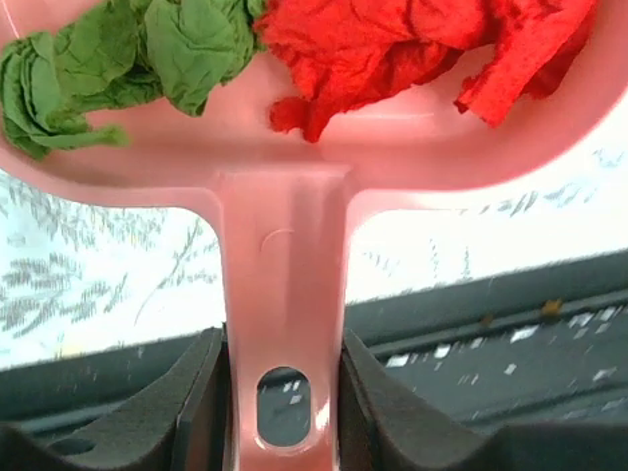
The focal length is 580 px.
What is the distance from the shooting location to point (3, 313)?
0.270m

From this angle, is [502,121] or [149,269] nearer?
[502,121]

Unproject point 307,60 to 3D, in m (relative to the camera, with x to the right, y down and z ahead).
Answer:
(-0.002, -0.036, 0.119)

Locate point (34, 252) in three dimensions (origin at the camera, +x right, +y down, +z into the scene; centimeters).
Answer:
(-13.4, 0.8, 26.9)

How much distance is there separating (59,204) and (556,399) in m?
0.291

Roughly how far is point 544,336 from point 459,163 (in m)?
0.237

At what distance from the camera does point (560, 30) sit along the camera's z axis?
112 mm

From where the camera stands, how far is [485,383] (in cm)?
32.4

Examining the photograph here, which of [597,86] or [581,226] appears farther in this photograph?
[581,226]

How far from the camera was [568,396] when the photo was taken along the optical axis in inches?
13.19

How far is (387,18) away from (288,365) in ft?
0.243

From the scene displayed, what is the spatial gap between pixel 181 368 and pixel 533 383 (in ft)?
0.903

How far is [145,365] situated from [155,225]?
7.6cm

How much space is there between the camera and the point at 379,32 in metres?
0.114

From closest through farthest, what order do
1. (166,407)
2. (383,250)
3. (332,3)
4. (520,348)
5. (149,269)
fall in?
(166,407)
(332,3)
(149,269)
(383,250)
(520,348)

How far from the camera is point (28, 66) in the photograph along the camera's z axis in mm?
108

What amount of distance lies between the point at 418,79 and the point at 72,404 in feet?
0.839

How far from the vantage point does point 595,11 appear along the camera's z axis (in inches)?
4.69

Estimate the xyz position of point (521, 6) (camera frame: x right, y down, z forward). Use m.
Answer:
(0.039, -0.043, 0.111)

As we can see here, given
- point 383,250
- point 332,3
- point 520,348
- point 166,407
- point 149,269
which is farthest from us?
point 520,348

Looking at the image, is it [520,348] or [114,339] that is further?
[520,348]

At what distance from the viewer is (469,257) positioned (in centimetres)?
31.0

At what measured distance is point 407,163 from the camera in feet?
0.407
